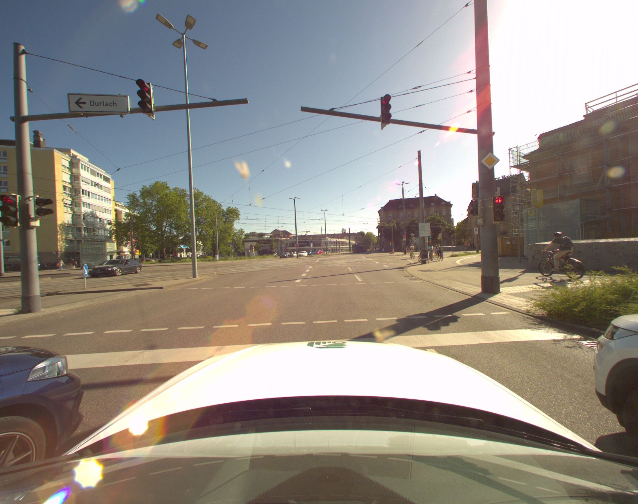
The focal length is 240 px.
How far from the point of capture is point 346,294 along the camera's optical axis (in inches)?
334

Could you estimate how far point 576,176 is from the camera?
2348 centimetres

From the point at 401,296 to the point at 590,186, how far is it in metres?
28.0

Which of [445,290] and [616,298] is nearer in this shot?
[616,298]

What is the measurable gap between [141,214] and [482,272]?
70.5m

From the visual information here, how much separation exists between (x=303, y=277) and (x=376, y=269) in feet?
21.7

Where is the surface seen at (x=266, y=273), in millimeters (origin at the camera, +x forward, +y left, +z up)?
(17482, 4199, -1617)

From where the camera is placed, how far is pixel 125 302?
25.8 ft

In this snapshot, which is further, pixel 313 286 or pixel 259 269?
pixel 259 269

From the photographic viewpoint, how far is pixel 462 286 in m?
9.42

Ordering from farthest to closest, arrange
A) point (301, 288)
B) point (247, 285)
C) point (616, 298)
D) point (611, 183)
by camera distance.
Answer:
point (611, 183) → point (247, 285) → point (301, 288) → point (616, 298)

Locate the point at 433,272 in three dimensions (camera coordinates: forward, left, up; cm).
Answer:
(1451, -671, -132)

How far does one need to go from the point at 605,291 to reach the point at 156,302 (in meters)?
11.4

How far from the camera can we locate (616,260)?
10.2 metres

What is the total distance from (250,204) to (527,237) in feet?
76.2

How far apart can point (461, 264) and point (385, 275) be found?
745cm

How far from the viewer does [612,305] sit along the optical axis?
14.3 ft

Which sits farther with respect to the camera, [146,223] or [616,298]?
[146,223]

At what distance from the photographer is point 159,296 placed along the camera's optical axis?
8.89 metres

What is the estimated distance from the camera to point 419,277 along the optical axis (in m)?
12.9

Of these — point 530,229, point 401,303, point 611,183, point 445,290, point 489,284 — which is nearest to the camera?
point 401,303

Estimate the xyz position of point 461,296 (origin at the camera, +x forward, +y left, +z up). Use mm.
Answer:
(7680, -4436, -1465)

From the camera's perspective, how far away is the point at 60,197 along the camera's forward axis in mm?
46999
